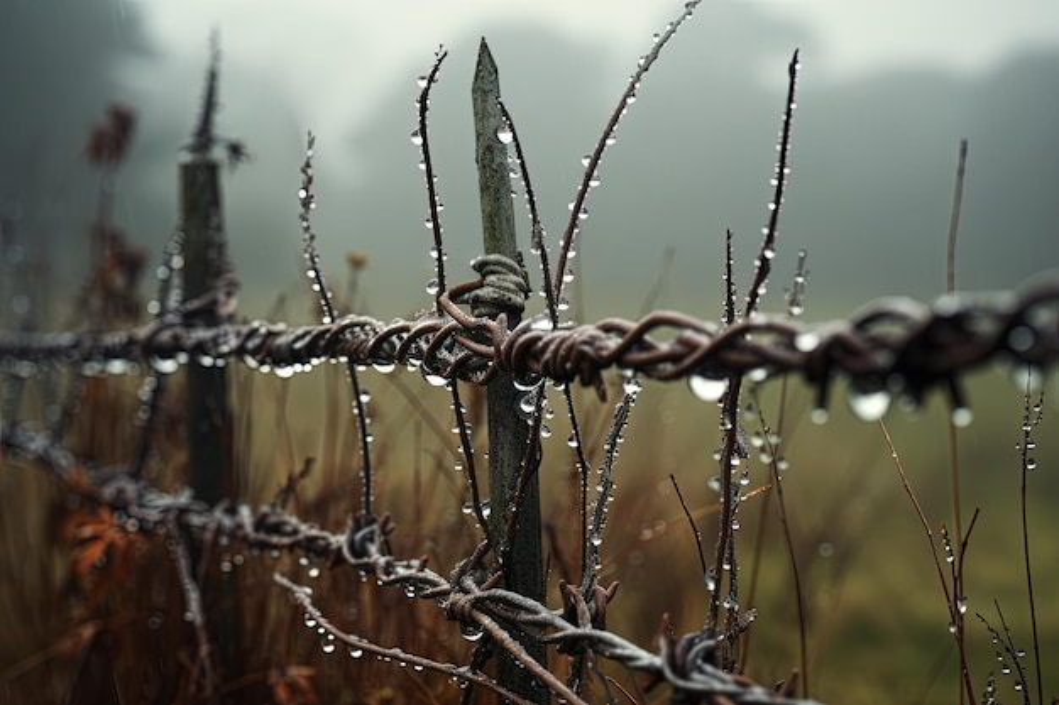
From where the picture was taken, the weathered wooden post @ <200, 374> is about 188 cm away.
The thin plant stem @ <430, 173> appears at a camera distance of 112 cm.
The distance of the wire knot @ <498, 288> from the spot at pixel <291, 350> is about 27 cm.
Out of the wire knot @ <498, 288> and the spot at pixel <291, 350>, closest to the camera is the wire knot @ <498, 288>.
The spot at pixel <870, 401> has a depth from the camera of 77 cm.
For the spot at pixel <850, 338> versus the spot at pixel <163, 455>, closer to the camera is the spot at pixel <850, 338>.
